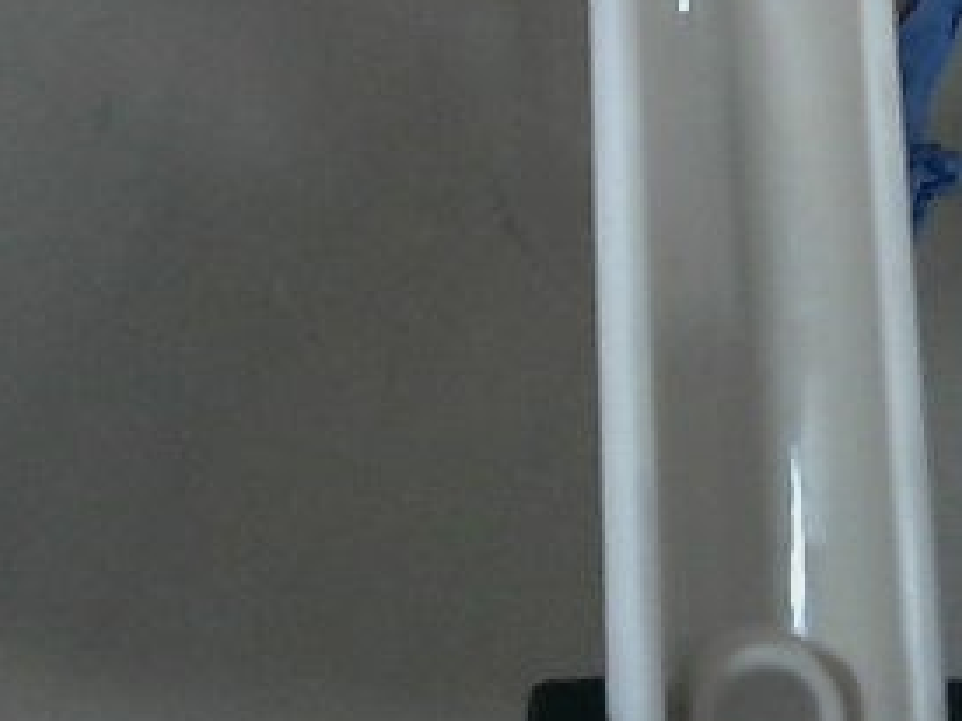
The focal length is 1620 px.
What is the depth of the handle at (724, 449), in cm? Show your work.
True span ≈ 2.8 cm
Edges: (606, 455), (921, 441)
Apparent span = √((921 − 606)² + (455 − 441)²) = 315 px
Distance = focal length × true span / apparent span = 1620 × 2.8 / 315 = 14.4 cm
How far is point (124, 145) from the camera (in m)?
0.22
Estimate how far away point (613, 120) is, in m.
0.15
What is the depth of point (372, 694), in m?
0.22
